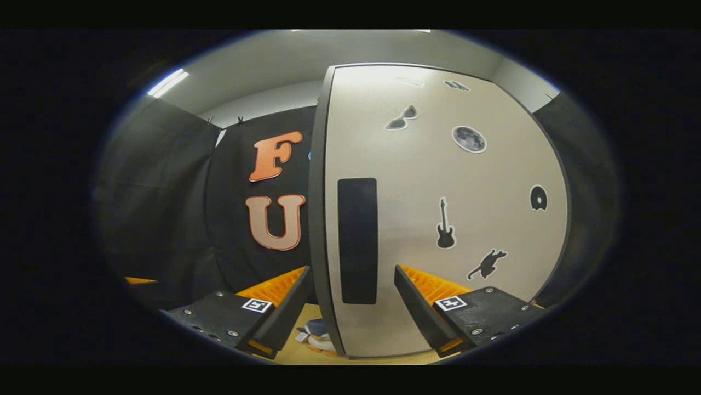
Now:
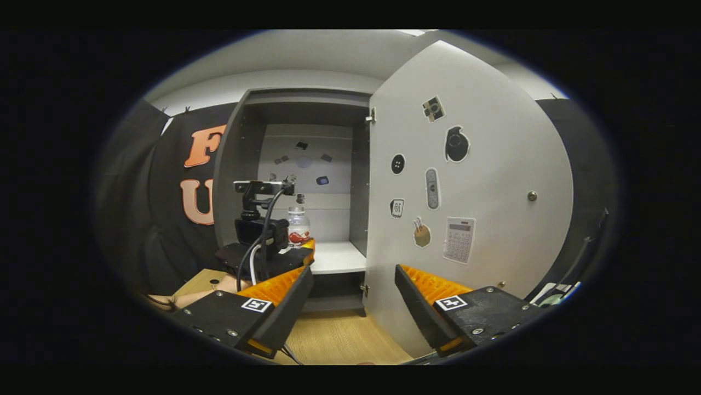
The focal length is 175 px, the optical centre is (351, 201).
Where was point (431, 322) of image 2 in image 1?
on the gripper
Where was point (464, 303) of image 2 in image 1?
on the gripper
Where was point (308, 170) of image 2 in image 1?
hidden
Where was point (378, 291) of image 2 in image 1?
hidden
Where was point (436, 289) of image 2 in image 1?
on the gripper
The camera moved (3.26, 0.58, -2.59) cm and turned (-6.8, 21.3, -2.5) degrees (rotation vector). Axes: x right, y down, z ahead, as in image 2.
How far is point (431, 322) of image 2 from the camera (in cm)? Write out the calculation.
Same point in image 1: it moves with the camera, so can't triangulate
Estimated depth ≈ 6.2 cm
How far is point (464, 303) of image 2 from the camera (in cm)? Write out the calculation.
Same point in image 1: it moves with the camera, so can't triangulate
Estimated depth ≈ 6.4 cm
